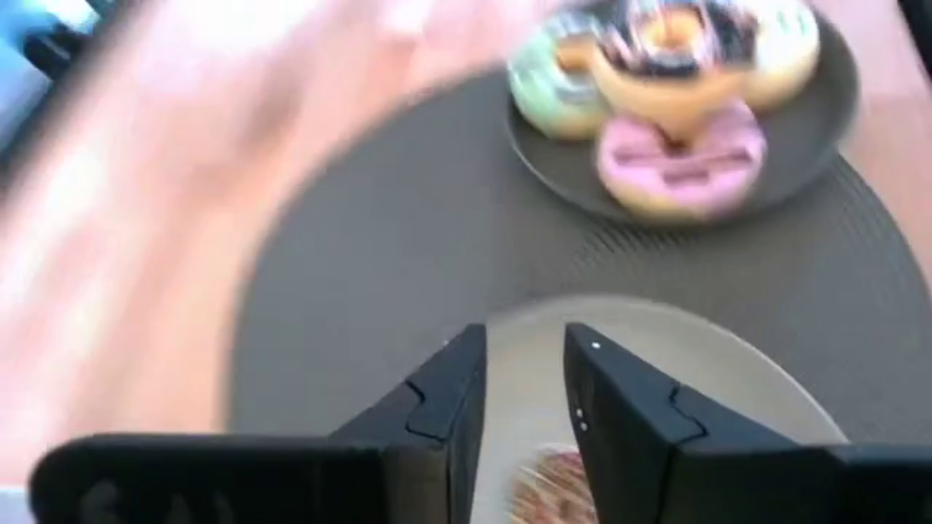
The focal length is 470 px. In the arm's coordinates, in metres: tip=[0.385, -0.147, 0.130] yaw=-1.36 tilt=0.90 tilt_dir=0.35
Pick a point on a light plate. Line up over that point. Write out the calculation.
Light plate: pixel (699, 350)
Going straight down, the gripper lands at: (541, 449)
Offset right in the image ≈ 0.077 m
Offset up in the image ≈ 0.040 m
Image right, in the arm's axes = (cos(yaw), sin(yaw)) = (cos(-1.36), sin(-1.36)) = (0.209, -0.978)
Image up, in the arm's axes = (-sin(yaw), cos(yaw)) = (0.978, 0.209)
Move = offset right × image right + offset up × image up = 0.077 × (0.209, -0.978) + 0.040 × (0.978, 0.209) = (0.055, -0.067) m
Target = tip + move = (0.385, -0.147) + (0.055, -0.067) = (0.440, -0.214) m
Length of the move = √(0.055² + (-0.067)²) = 0.087 m
Already lined up (within 0.02 m)? 0.087 ≥ 0.02, so no
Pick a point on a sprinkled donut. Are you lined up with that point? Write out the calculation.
Sprinkled donut: pixel (555, 488)
Going straight down, the gripper lands at: (541, 449)
Offset right in the image ≈ 0.005 m
Offset up in the image ≈ -0.018 m
Image right, in the arm's axes = (cos(yaw), sin(yaw)) = (cos(-1.36), sin(-1.36)) = (0.209, -0.978)
Image up, in the arm's axes = (-sin(yaw), cos(yaw)) = (0.978, 0.209)
Move = offset right × image right + offset up × image up = 0.005 × (0.209, -0.978) + (-0.018) × (0.978, 0.209) = (-0.017, -0.009) m
Target = tip + move = (0.385, -0.147) + (-0.017, -0.009) = (0.368, -0.156) m
Length of the move = √((-0.017)² + (-0.009)²) = 0.019 m
Lined up (within 0.02 m)? 0.019 < 0.02, so yes
